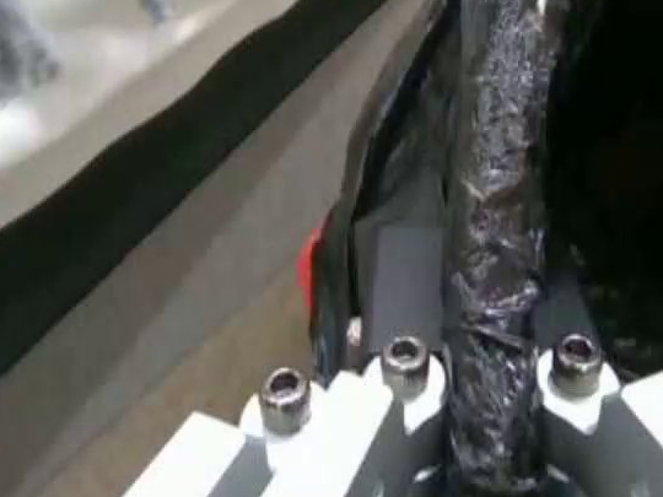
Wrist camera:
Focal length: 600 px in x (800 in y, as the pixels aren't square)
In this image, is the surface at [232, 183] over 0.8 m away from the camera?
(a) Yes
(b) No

(b) No

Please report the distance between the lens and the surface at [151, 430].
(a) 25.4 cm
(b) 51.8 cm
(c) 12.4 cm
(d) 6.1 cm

(b) 51.8 cm

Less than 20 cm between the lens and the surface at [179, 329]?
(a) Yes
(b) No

(b) No

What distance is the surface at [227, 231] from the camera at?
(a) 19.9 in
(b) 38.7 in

(a) 19.9 in

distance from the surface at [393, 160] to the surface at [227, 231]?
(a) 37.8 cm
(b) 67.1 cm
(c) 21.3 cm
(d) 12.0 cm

(a) 37.8 cm

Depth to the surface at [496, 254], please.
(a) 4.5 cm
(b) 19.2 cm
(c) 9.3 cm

(c) 9.3 cm

